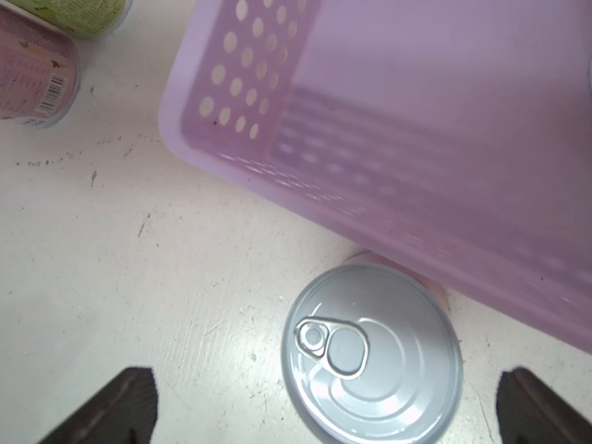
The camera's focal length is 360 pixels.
If you measured straight from the surface at (245, 59) to the surface at (33, 356) with a ruler, what would you get? Roughly is fine. Answer in a sentence.

The 3D distance between the surface at (245, 59) and the surface at (33, 356) comes to 0.27 metres.

What's the 3D distance the surface at (67, 301) to the surface at (107, 61)? Roughly is fine. Answer in a sentence.

distance from the surface at (67, 301) to the surface at (107, 61) is roughly 0.17 metres

Would the surface at (336, 244) be more than 0.41 metres from the camera in this shot? Write 1 for yes and 0 for no.

0

